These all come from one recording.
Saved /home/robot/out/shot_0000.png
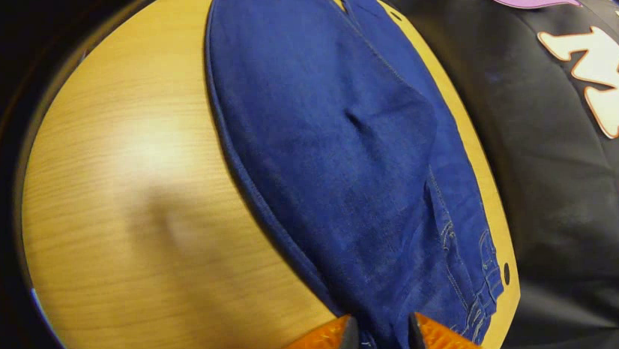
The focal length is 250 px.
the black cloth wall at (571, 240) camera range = 29 centimeters
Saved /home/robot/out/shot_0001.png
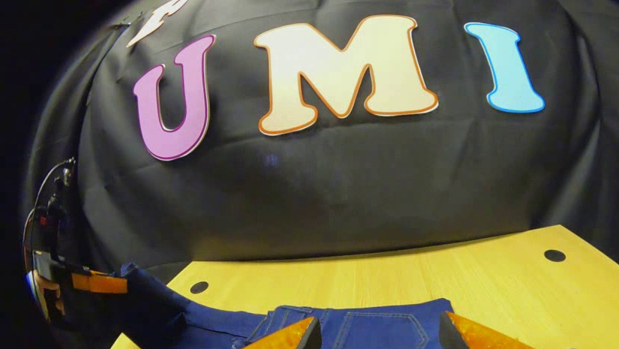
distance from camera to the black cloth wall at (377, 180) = 48 centimeters
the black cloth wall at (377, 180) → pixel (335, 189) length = 9 centimeters
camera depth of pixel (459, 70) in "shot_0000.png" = 51 centimeters
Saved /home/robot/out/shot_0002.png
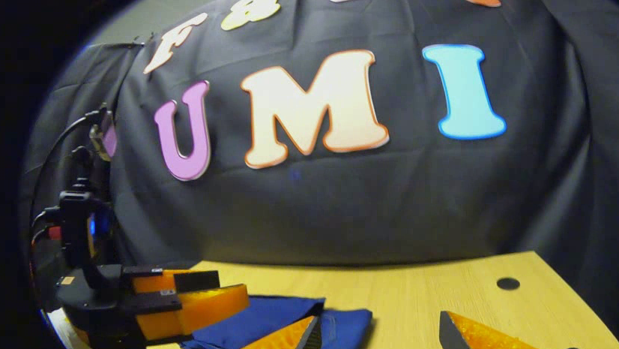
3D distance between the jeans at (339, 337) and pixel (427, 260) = 37 centimeters
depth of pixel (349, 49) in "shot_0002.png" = 56 centimeters
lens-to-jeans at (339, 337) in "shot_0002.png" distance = 30 centimeters
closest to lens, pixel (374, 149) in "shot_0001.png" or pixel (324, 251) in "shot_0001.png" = Pixel (374, 149) in "shot_0001.png"
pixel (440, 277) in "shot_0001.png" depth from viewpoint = 38 centimeters
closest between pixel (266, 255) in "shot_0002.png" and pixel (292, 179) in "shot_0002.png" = Pixel (292, 179) in "shot_0002.png"
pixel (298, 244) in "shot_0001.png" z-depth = 57 centimeters
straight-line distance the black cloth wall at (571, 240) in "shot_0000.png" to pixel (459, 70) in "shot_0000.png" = 60 centimeters
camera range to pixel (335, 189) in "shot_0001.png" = 51 centimeters
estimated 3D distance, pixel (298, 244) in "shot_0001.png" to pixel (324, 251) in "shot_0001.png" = 7 centimeters
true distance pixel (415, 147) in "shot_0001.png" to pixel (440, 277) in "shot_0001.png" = 31 centimeters
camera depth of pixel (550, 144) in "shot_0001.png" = 37 centimeters
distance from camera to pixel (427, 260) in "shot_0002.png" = 54 centimeters
